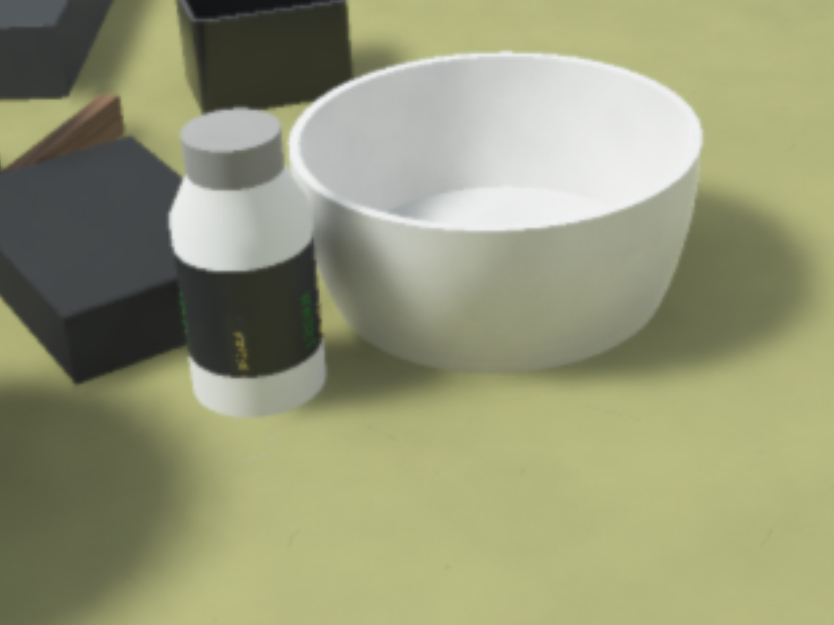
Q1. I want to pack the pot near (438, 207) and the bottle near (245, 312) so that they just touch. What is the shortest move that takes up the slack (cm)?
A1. 0.7cm

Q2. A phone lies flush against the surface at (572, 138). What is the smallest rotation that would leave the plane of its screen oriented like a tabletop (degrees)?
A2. 79 degrees

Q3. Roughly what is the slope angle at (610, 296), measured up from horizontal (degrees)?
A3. 78 degrees

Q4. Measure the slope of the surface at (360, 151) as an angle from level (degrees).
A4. 81 degrees

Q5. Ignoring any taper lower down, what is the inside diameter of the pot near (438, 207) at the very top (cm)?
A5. 13.4cm

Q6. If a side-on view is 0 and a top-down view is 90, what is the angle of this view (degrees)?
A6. 32 degrees

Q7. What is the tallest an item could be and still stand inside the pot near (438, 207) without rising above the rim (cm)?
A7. 5.2cm

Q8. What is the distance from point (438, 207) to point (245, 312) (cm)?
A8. 13.8cm

